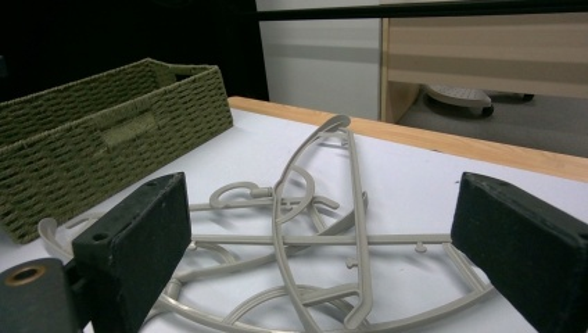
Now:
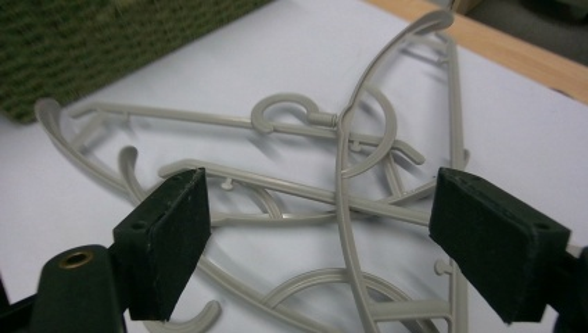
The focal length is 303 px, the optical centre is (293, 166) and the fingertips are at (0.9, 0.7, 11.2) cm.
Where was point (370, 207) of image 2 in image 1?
[300, 239]
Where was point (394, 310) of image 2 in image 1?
[318, 294]
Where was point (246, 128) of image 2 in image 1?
[206, 210]
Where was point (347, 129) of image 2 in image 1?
[279, 195]
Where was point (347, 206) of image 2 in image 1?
[282, 242]
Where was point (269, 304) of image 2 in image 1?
[228, 323]
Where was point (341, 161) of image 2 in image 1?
[275, 213]
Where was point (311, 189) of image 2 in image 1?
[255, 237]
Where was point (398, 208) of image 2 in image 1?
[320, 236]
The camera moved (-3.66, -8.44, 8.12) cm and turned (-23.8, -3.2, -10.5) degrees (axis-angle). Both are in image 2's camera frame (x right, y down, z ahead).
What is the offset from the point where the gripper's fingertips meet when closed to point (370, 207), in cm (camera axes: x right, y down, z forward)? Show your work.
Match in image 1: (300, 239)
Lens distortion: small
With the camera's turn undone = (300, 239) rotated by (23.8, 3.2, 10.5) degrees = (315, 114)
Disparity in y = 114 − 207 = -93 px
Pixels from centre = 114 − 166 = -52 px
Depth = (focal length × move down − pixels from centre × move ahead) ÷ disparity = (303 × (-8.44) − (-52) × 8.12) ÷ (-93) = (-2557.32 − (-422.24)) ÷ (-93) = -2135.08 ÷ (-93) = 23.0 cm
Right of the camera = (x − centre x) × depth ÷ focal length = (370 − 293) × 23.0 ÷ 303 = 5.8 cm
Down from the camera = (y − centre y) × depth ÷ focal length = (207 − 166) × 23.0 ÷ 303 = 3.1 cm
Offset = (right, down, depth) − fingertips = (5.8, 3.1, 23.0) − (0.9, 0.7, 11.2) = (4.9, 2.4, 11.8) cm
Between the fingers? no
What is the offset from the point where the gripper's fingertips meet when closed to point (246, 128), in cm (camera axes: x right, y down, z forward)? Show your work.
Match in image 1: (206, 210)
Lens distortion: small
With the camera's turn undone = (206, 210) rotated by (23.8, 3.2, 10.5) degrees = (226, 67)
Disparity in y = 67 − 128 = -61 px
Pixels from centre = 67 − 166 = -99 px
Depth = (focal length × move down − pixels from centre × move ahead) ÷ disparity = (303 × (-8.44) − (-99) × 8.12) ÷ (-61) = (-2557.32 − (-803.88)) ÷ (-61) = -1753.44 ÷ (-61) = 28.7 cm
Right of the camera = (x − centre x) × depth ÷ focal length = (246 − 293) × 28.7 ÷ 303 = -4.5 cm
Down from the camera = (y − centre y) × depth ÷ focal length = (128 − 166) × 28.7 ÷ 303 = -3.6 cm
Offset = (right, down, depth) − fingertips = (-4.5, -3.6, 28.7) − (0.9, 0.7, 11.2) = (-5.4, -4.3, 17.5) cm
Between the fingers? no
